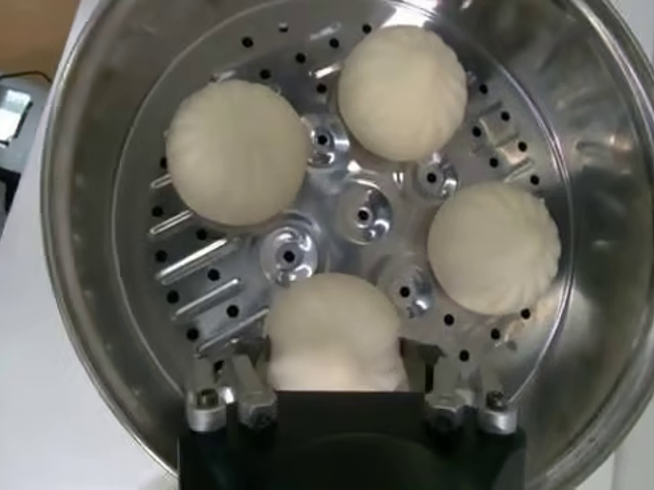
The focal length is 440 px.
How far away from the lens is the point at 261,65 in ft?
0.87

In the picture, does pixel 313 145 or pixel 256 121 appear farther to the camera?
pixel 313 145

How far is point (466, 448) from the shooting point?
13.5cm

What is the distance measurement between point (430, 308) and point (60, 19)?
1.29 metres

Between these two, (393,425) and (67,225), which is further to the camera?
(67,225)

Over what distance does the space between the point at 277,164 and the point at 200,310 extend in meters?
0.09

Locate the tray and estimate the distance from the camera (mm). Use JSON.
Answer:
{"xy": [219, 286], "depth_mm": 244}

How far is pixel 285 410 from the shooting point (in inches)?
5.94

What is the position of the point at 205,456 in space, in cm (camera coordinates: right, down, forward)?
(-3.6, 6.2, 12.7)

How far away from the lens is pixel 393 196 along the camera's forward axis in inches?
10.30

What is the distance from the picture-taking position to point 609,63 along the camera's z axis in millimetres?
223

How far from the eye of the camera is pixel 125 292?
22.2 cm

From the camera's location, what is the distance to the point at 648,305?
0.675 feet

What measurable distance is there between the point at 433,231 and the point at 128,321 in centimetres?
17.0

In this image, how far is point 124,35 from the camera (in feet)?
0.64

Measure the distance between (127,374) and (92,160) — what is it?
98mm

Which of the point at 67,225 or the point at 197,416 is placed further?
the point at 67,225

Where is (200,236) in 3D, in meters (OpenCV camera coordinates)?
(-0.073, -0.005, 0.248)
